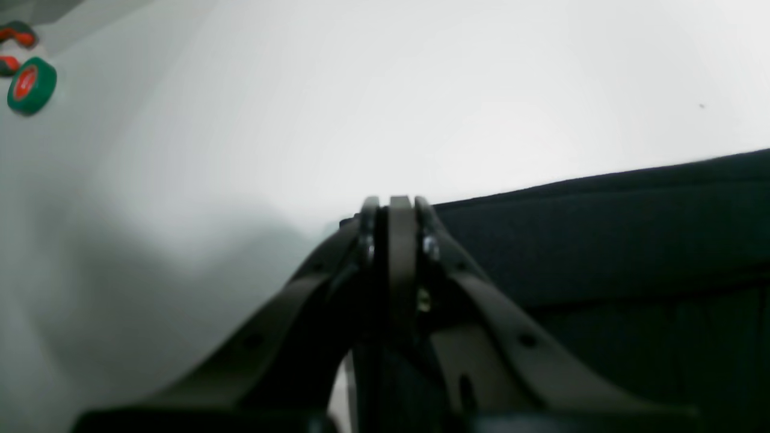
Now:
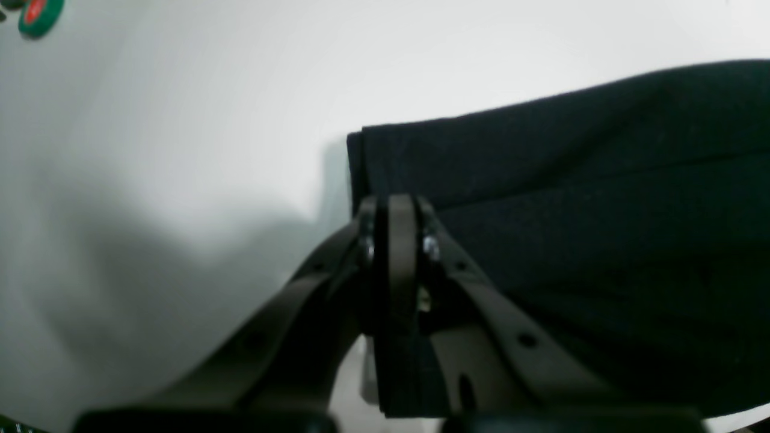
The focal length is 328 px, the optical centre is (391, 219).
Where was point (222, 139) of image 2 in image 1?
[209, 222]
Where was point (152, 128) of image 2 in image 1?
[139, 208]
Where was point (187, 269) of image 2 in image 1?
[166, 356]
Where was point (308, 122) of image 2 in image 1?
[295, 209]
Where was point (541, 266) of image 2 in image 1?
hidden
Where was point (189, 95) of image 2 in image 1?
[178, 177]
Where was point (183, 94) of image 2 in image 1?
[173, 176]
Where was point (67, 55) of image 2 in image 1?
[60, 129]
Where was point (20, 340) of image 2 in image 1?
out of view
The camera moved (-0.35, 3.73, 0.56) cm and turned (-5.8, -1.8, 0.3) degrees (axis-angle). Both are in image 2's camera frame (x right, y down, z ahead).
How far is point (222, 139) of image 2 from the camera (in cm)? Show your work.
In image 1: (209, 222)
Lens distortion: small
Corrected for the turn = (209, 222) rotated by (5.8, 1.8, -0.3) degrees = (221, 190)
Shift in y = 190 − 139 = 51 px
Pixels from centre = 190 − 219 = -29 px
Depth = (focal length × move down − pixels from centre × move ahead) / shift = (328 × 3.73 − (-29) × 0.56) / 51 = (1223.44 − (-16.24)) / 51 = 1239.68 / 51 = 24.3 cm
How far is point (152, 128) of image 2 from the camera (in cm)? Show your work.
In image 1: (139, 208)
Lens distortion: small
Corrected for the turn = (139, 208) rotated by (5.8, 1.8, -0.3) degrees = (153, 176)
Shift in y = 176 − 128 = 48 px
Pixels from centre = 176 − 219 = -43 px
Depth = (focal length × move down − pixels from centre × move ahead) / shift = (328 × 3.73 − (-43) × 0.56) / 48 = (1223.44 − (-24.08)) / 48 = 1247.52 / 48 = 26.0 cm
